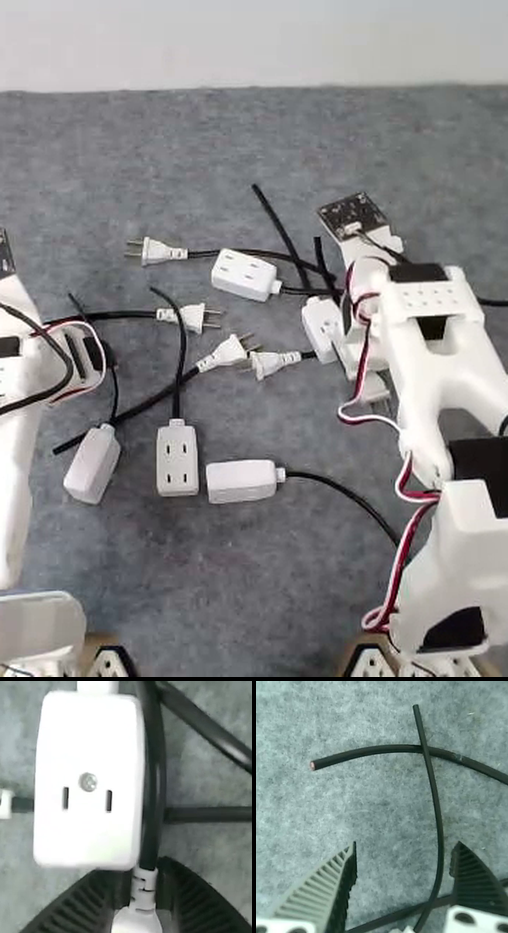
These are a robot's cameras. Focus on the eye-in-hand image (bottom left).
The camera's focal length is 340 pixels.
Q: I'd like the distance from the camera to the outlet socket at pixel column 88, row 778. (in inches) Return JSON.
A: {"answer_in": 3.8}
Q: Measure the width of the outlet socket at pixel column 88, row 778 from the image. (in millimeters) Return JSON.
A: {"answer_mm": 30}
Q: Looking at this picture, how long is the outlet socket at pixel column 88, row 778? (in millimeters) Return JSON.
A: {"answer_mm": 49}
